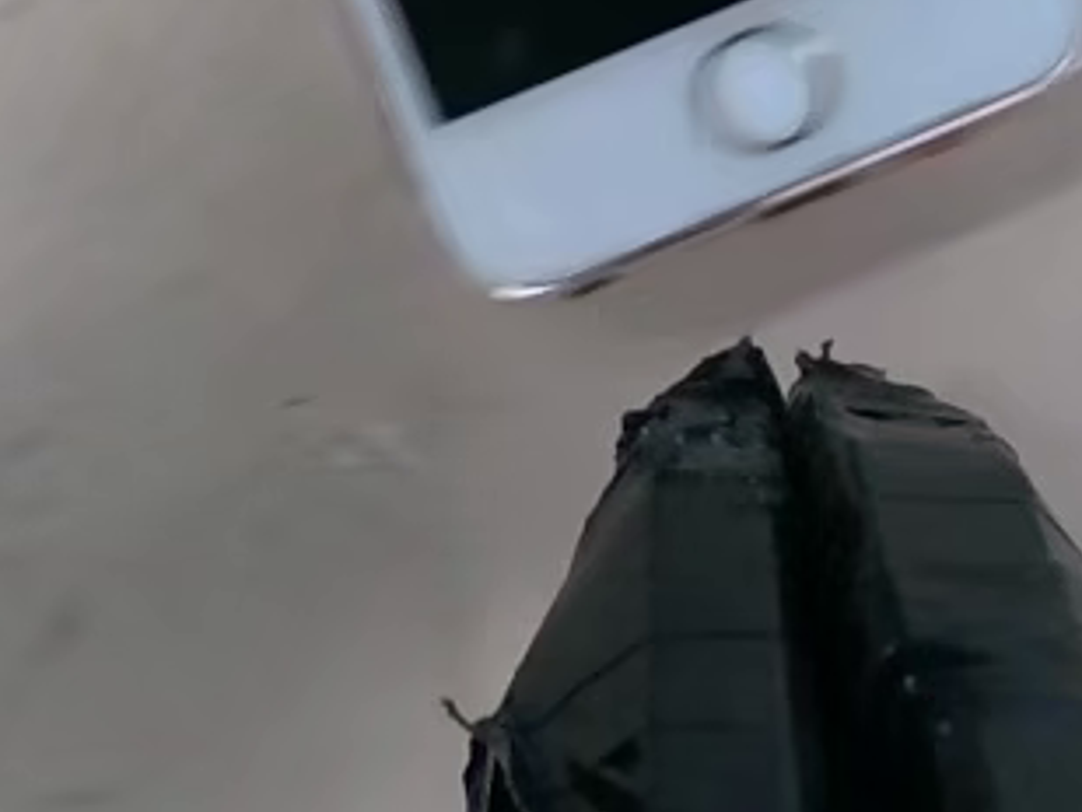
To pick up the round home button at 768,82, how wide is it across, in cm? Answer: 1.2 cm.
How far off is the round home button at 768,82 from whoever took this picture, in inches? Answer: 4.5 in.
